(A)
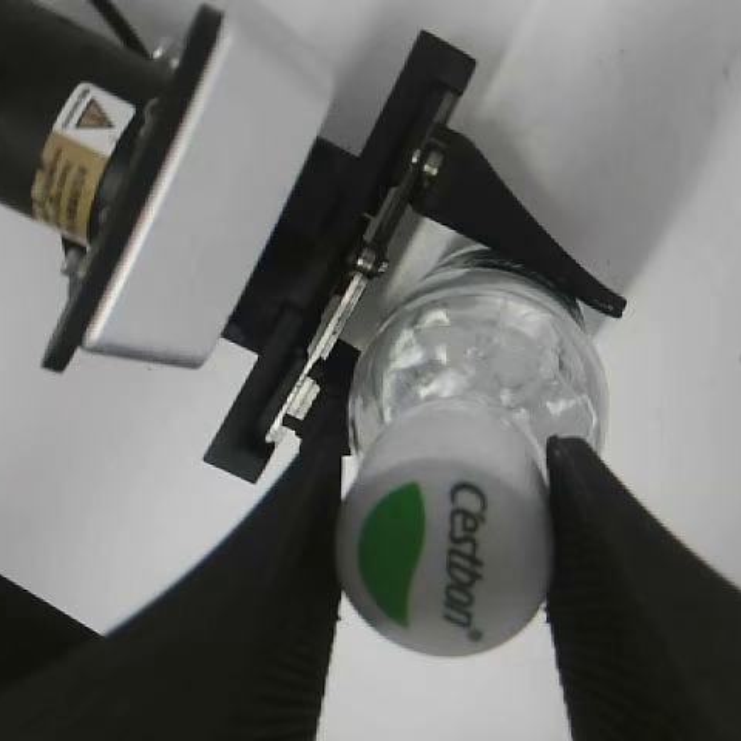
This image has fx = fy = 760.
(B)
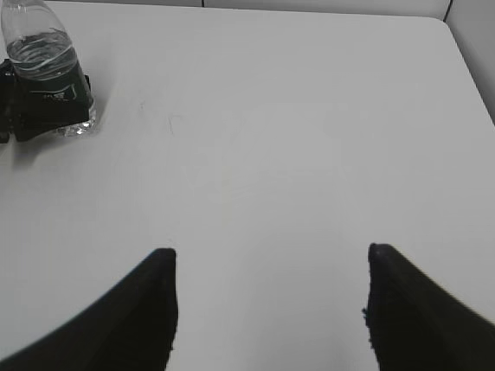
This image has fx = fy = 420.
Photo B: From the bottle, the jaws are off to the right as seen in the photo.
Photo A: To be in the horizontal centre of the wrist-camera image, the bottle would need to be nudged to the left.
